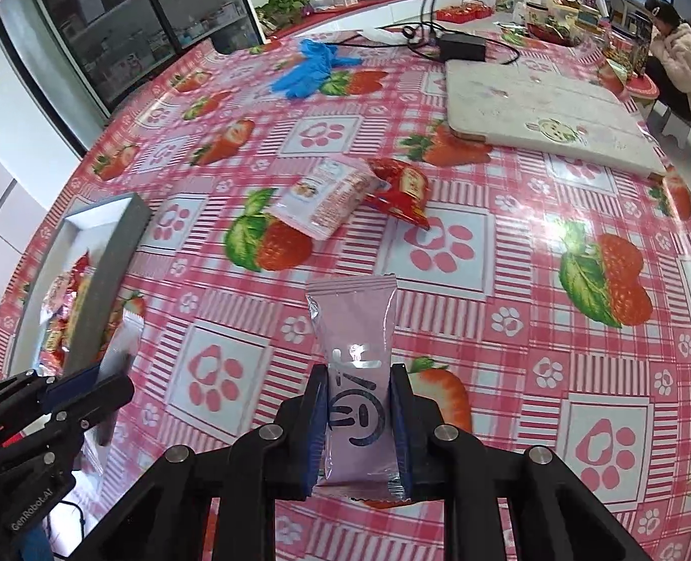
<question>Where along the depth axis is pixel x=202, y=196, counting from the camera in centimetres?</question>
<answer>Roughly 28.1cm.</answer>
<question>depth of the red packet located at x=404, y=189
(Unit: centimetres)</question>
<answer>Looks like 19.1cm.</answer>
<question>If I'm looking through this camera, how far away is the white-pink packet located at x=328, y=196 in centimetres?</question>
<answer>It's 21.4cm away.</answer>
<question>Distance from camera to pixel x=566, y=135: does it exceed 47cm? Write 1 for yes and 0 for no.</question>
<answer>0</answer>
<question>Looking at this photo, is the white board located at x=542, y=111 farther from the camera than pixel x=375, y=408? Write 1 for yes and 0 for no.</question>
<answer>1</answer>
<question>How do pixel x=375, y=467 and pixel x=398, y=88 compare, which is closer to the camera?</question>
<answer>That would be pixel x=375, y=467.</answer>
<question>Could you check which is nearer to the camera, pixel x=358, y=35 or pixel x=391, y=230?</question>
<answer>Pixel x=391, y=230.</answer>
